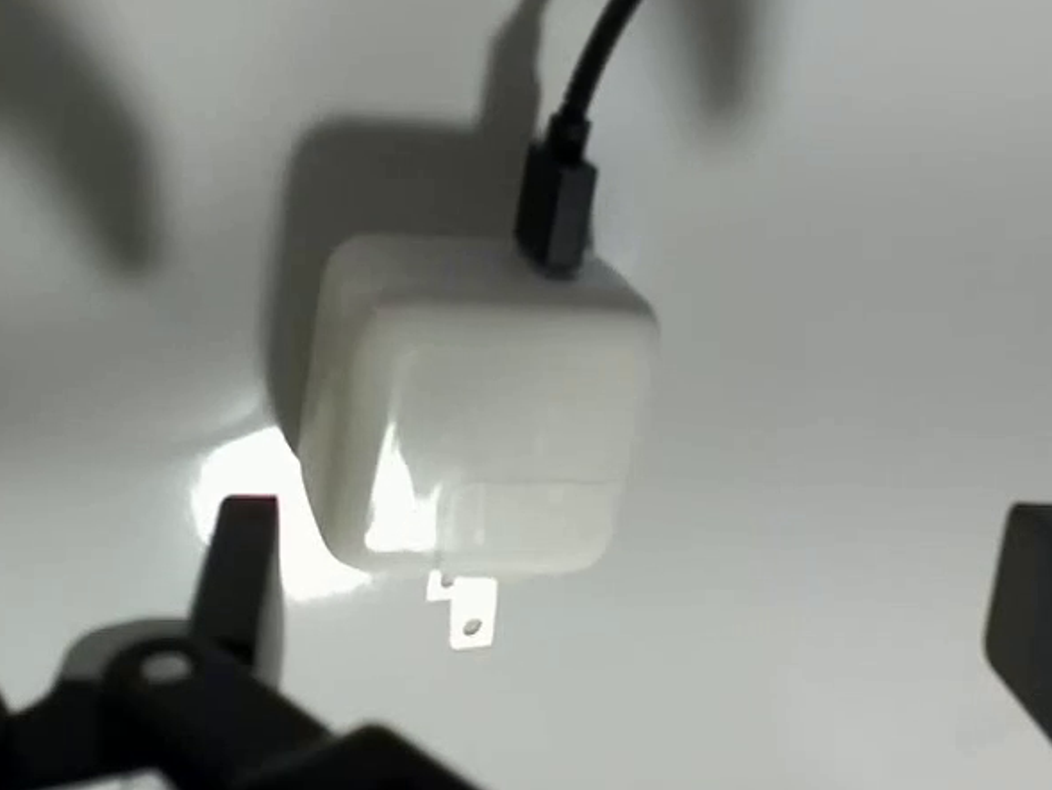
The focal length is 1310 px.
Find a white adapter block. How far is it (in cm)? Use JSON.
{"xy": [481, 360], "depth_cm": 16.9}
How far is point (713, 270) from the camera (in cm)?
20.7
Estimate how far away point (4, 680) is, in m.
0.21
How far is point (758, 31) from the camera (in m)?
0.19
